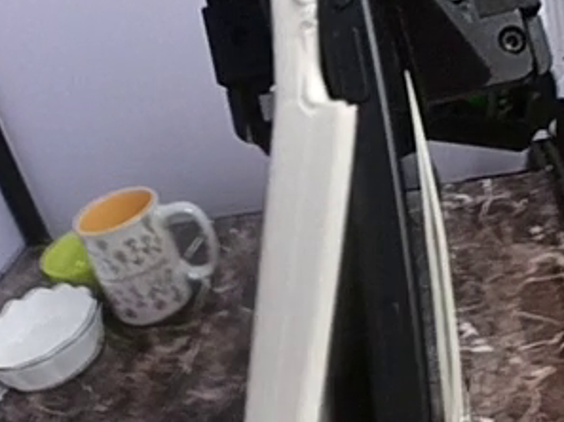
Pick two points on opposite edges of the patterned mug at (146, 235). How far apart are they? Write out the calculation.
Real size ≈ 13.5 cm
Edges: (126, 188), (179, 308)
Size in the image = √((179 − 126)² + (308 − 188)²) = 131 px
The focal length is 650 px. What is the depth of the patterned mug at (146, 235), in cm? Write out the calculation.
Distance from the camera = focal length × real size ÷ size in the image = 650 × 13.5 ÷ 131 = 67.0 cm
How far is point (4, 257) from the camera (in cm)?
93.0
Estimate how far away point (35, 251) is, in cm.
92.6
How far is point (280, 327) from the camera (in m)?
0.085
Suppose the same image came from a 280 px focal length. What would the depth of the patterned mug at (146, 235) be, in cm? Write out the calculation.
Distance from the camera = focal length × real size ÷ size in the image = 280 × 13.5 ÷ 131 = 28.9 cm
